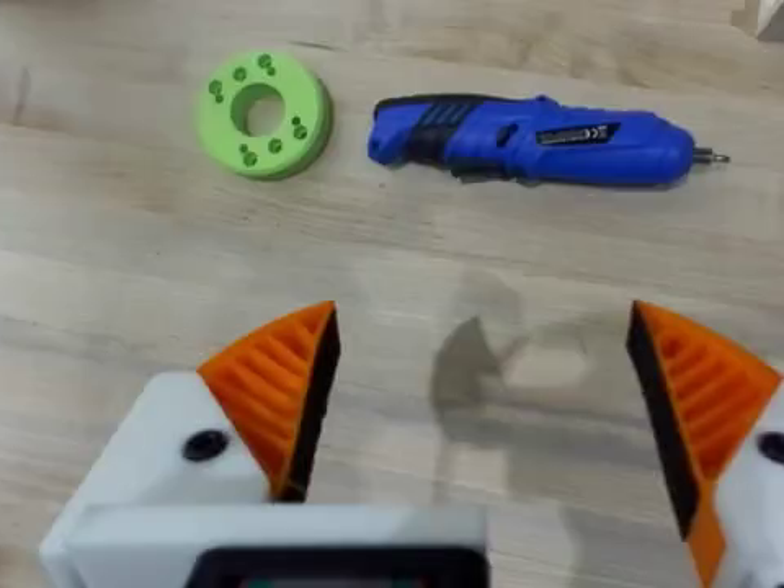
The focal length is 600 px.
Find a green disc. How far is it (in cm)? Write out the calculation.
Location: (268, 155)
Endpoints: (198, 115), (330, 115)
Size in pixels = 330 − 198 = 132 px
Actual size ≈ 9.1 cm
Depth = focal length × actual size / size in pixels = 600 × 9.1 / 132 = 41.4 cm
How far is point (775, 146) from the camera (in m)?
0.39
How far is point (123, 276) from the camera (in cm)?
42.3
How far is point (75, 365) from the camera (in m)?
0.42
